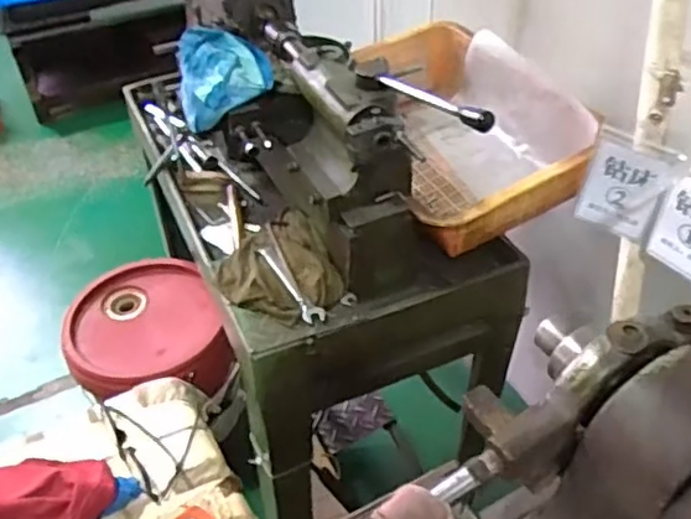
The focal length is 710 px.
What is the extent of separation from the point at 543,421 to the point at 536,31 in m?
0.875

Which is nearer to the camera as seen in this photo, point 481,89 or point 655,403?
point 655,403

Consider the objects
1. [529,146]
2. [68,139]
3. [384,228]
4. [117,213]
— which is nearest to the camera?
[384,228]

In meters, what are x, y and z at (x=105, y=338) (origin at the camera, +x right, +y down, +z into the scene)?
(-0.453, 0.150, 1.336)

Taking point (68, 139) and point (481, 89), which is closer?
point (481, 89)

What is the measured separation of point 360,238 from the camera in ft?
2.631

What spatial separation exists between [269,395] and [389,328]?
0.166 m

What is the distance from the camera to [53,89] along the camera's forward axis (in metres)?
2.470

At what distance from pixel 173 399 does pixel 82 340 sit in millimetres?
614

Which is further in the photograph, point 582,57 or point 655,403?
point 582,57

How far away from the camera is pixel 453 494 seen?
0.438m

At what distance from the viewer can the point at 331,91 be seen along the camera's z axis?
0.779 metres

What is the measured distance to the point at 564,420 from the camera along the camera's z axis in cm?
45.3

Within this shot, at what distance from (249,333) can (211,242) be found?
0.221m

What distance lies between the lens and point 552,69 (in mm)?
1167

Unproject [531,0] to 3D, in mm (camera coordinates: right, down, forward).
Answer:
(300, -417, 1142)

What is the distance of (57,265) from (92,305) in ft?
2.666

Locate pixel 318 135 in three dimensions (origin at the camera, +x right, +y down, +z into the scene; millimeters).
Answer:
(-33, -152, 870)

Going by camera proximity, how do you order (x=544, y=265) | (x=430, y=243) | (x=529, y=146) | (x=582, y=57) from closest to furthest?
(x=430, y=243) → (x=529, y=146) → (x=582, y=57) → (x=544, y=265)

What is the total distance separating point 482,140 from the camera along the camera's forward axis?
1060 millimetres

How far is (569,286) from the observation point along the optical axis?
1.274 m

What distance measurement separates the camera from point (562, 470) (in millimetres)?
474

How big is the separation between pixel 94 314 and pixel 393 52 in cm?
73.1
